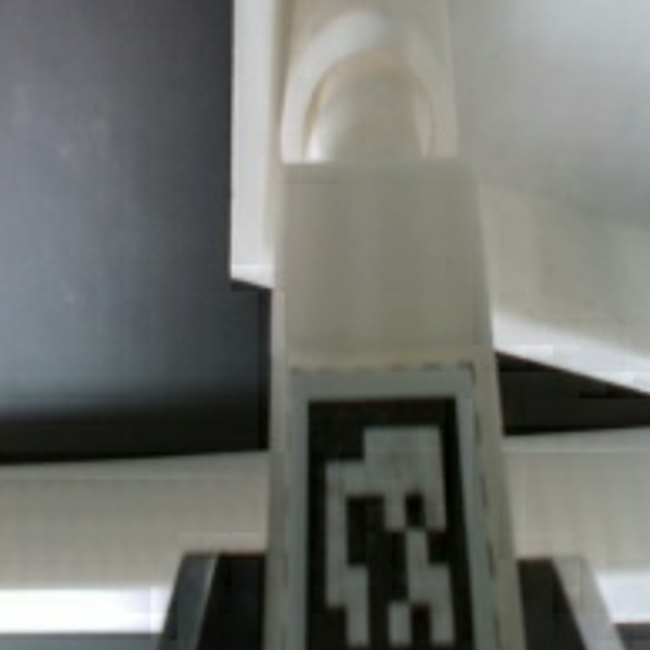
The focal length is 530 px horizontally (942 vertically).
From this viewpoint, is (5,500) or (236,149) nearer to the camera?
(236,149)

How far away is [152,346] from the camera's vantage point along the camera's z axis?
177 millimetres

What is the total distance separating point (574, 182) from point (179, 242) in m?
0.11

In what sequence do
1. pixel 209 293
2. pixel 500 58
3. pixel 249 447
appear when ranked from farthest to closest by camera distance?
pixel 249 447 > pixel 209 293 > pixel 500 58

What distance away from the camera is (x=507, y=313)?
12.6cm

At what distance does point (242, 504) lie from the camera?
0.19 m

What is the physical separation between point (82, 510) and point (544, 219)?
17.1 centimetres

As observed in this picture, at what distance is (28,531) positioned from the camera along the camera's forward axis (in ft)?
0.67

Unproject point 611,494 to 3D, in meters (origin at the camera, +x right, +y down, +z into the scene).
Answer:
(0.094, 0.031, 0.172)

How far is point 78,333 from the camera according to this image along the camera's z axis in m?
0.18

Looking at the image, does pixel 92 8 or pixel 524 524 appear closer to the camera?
pixel 92 8

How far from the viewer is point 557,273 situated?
0.13m

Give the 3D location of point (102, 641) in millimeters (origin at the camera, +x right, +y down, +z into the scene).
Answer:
(-117, 93, 284)

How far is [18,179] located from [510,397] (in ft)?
0.50

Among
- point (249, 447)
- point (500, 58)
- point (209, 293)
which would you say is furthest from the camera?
point (249, 447)

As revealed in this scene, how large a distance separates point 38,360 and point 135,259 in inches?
1.99

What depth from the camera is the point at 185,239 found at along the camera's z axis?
0.15 meters

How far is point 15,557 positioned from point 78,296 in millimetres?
73

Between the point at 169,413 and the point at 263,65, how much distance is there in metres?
0.10

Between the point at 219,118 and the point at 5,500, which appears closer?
the point at 219,118

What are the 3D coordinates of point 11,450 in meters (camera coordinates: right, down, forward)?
(-0.121, 0.027, 0.210)

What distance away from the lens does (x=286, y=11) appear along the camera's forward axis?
0.11 m

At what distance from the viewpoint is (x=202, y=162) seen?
0.14m
